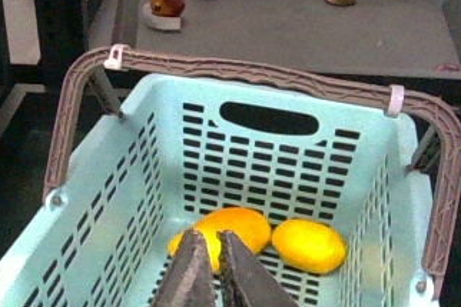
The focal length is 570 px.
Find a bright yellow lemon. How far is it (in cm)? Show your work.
Position in the image: (311, 244)
Edges: (272, 233), (345, 258)
Span in the image = √((345 - 272)² + (258 - 233)²) = 77 px
Physical span ≈ 8.2 cm
Distance = focal length × physical span / span in the image = 570 × 8.2 / 77 = 60.7 cm
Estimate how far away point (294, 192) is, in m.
0.652
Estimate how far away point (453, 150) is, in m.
0.369
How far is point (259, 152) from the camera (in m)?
0.645
